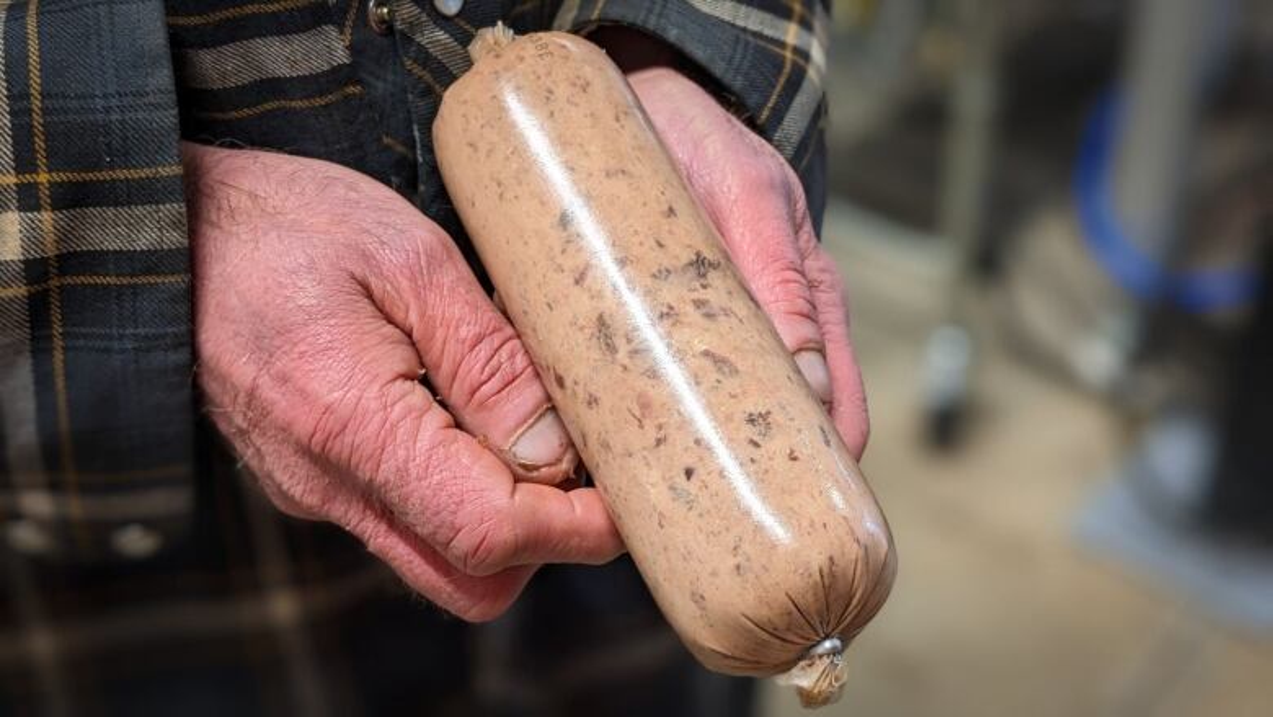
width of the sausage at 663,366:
6.2 centimeters.
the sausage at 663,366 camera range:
64.1 centimeters.
